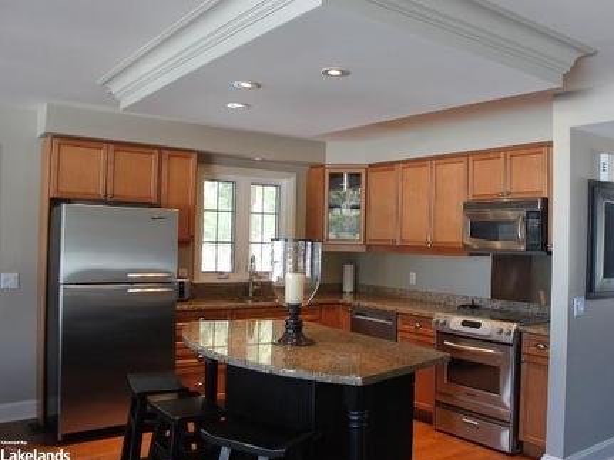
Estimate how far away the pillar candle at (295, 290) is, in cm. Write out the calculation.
Edge pixels: (295, 272), (294, 304)
True size ≈ 15.2 cm
Size in the image = √((295 − 294)² + (304 − 272)²) = 32 px
Focal length ≈ 590 px
Distance from the camera = focal length × true size ÷ size in the image = 590 × 15.2 ÷ 32 = 280.2 cm
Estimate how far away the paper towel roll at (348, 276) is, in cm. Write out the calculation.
Edge pixels: (348, 263), (348, 294)
True size ≈ 31.1 cm
Size in the image = 294 − 263 = 31 px
Distance from the camera = focal length × true size ÷ size in the image = 590 × 31.1 ÷ 31 = 591.9 cm
